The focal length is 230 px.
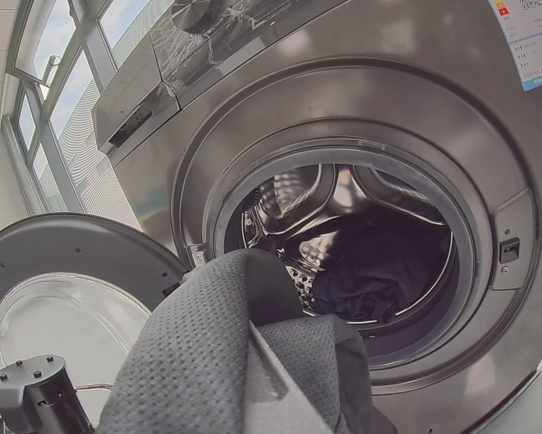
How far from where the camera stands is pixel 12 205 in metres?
1.752

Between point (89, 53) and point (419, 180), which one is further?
point (89, 53)

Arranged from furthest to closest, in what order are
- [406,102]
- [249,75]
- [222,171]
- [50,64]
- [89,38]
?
[50,64] > [89,38] > [222,171] > [249,75] > [406,102]

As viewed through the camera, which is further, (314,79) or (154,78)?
(154,78)

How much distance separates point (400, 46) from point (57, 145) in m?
2.701

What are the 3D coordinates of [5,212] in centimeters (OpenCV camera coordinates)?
(-323.9, 5.7, 165.6)

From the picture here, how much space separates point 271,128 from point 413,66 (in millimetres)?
135

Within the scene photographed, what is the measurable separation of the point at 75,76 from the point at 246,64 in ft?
6.424

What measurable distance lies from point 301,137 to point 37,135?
289.9 centimetres

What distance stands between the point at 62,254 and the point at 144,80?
0.871 feet

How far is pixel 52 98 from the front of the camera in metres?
1.294

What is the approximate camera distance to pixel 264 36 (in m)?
0.167

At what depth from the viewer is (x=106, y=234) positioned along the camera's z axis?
265 millimetres

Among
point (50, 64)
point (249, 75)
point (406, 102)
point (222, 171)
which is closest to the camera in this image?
point (406, 102)

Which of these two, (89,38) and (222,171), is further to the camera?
(89,38)

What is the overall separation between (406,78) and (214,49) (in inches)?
6.81

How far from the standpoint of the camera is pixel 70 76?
1159mm

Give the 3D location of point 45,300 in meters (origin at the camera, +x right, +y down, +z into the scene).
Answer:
(-0.306, 0.133, 0.217)

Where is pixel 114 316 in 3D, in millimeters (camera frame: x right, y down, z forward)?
(-208, 146, 260)

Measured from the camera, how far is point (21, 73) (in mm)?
1113

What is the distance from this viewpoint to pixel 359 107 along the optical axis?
0.180 metres

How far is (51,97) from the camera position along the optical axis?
128.7 centimetres

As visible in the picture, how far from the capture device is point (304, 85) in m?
0.184
